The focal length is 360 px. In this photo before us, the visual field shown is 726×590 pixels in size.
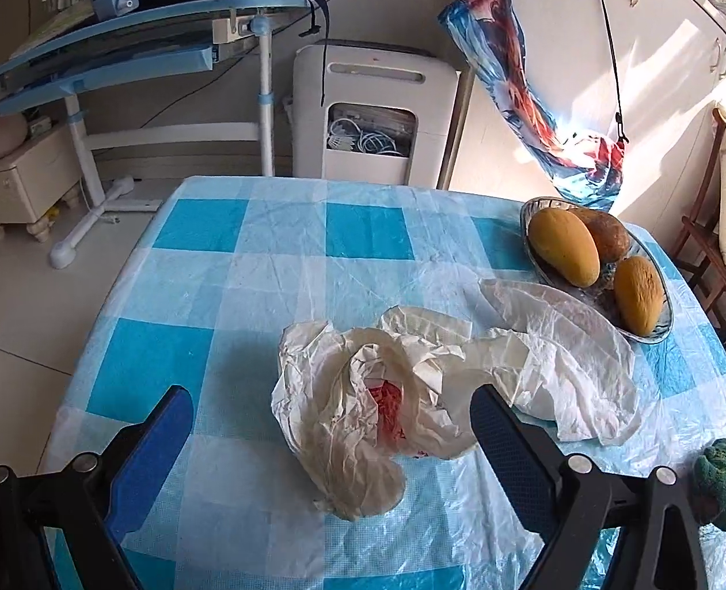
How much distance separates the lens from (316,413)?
0.375 ft

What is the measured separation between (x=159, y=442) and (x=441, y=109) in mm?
785

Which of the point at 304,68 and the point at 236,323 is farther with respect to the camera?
the point at 304,68

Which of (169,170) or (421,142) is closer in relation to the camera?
(421,142)

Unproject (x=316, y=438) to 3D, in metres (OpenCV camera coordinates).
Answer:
(-0.015, 0.048, 0.112)

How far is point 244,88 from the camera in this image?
0.807 m

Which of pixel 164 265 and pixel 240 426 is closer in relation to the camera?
pixel 240 426

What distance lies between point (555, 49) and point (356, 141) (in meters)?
0.525

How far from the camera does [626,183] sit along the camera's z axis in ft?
2.539

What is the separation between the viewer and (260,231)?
8.52 inches

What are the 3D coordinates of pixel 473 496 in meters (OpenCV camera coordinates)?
(0.047, 0.083, 0.125)

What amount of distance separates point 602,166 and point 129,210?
133.7cm

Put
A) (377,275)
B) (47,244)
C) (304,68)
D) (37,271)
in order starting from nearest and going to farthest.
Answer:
(377,275) < (304,68) < (37,271) < (47,244)

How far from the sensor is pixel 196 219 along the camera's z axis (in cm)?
21.6

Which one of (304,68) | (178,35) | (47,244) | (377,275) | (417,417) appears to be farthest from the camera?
(47,244)

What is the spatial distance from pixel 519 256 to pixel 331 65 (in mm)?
607

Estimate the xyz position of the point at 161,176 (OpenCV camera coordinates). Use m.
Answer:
(-0.686, -0.410, 1.031)

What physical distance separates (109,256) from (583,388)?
1.016 m

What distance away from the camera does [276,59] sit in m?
0.712

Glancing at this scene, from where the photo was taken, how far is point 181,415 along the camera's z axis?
0.095 m

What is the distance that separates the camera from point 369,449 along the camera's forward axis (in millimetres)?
108

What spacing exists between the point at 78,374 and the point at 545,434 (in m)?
0.193

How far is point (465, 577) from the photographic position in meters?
0.100
